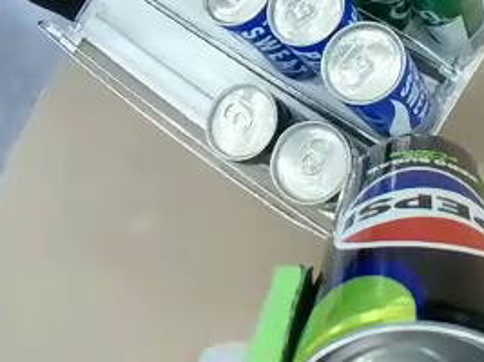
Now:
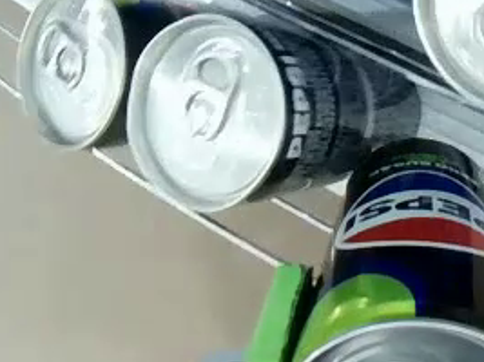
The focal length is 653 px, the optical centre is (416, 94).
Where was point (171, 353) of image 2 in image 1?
[162, 282]
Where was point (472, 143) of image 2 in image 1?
hidden
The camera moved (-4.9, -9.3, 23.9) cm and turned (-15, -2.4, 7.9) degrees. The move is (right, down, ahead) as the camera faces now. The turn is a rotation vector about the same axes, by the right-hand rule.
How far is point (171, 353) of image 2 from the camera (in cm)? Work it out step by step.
In image 1: (162, 282)
Lens distortion: too large to triangulate
Estimated depth ~ 32.0 cm
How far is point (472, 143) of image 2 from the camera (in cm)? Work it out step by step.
In image 1: hidden, so can't triangulate
Estimated depth ~ 27.5 cm
